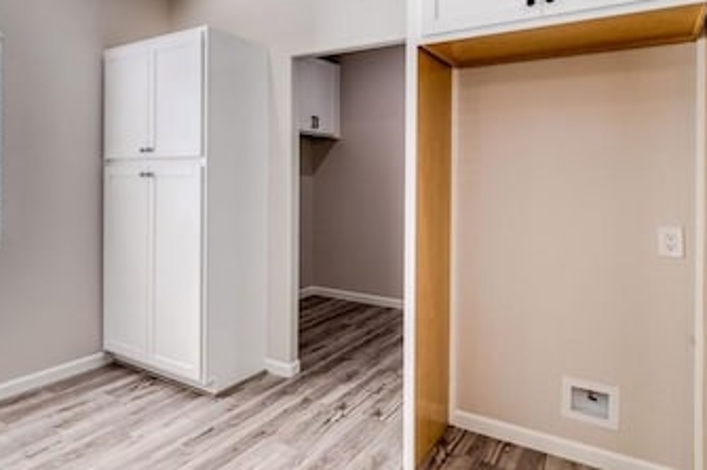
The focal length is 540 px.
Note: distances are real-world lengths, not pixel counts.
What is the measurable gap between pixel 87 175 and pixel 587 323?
2.79 meters

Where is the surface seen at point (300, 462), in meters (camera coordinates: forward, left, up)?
(2.55, 0.27, -1.01)

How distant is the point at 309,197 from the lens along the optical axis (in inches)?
225

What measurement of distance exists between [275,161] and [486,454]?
192 cm

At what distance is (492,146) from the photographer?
2810 mm

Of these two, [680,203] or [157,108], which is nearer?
[680,203]

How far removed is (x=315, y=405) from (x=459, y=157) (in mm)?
1552

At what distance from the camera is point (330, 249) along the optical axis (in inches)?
226

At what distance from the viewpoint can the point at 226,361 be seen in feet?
10.6

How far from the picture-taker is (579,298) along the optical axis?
9.04ft

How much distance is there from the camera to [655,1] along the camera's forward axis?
6.55 feet

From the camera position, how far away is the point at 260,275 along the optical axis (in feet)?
11.4

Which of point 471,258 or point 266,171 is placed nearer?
point 471,258

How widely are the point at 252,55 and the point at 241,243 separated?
1.17 metres

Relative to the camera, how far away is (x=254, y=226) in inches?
134

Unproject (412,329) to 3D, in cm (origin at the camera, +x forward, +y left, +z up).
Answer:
(246, -21, -39)

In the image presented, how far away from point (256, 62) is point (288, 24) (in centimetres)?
31

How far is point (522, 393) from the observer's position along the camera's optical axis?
2.91 metres

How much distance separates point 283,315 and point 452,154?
1455mm

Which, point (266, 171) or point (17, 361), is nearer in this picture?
point (17, 361)

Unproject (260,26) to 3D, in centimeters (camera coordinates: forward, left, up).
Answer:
(339, 61, 137)
